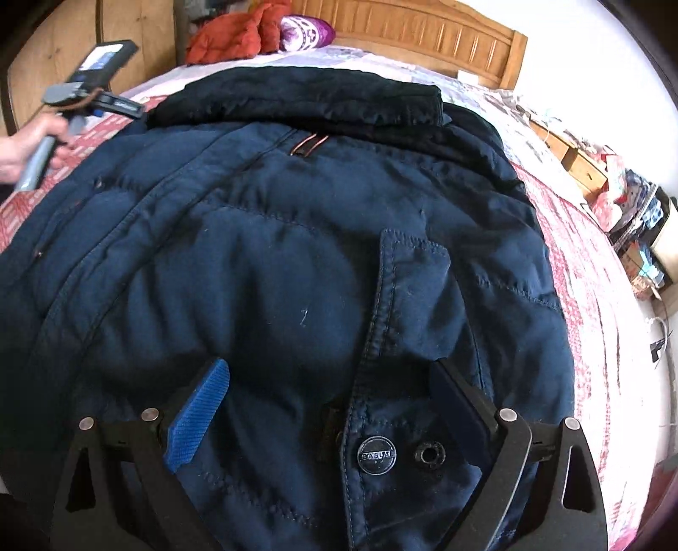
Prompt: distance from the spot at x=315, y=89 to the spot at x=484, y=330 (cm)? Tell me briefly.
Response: About 32.1cm apart.

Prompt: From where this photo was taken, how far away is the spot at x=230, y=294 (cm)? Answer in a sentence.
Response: It's 11.8cm away.

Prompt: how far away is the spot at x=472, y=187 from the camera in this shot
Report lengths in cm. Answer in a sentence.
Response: It's about 21.2cm away.

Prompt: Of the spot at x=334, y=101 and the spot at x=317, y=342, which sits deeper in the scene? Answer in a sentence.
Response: That's the spot at x=334, y=101.

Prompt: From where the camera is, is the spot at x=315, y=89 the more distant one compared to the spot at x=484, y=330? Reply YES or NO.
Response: YES

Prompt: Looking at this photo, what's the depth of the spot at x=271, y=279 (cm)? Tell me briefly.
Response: 12.6cm.

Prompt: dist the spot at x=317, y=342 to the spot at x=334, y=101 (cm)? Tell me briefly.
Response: About 28.0cm, straight-line.

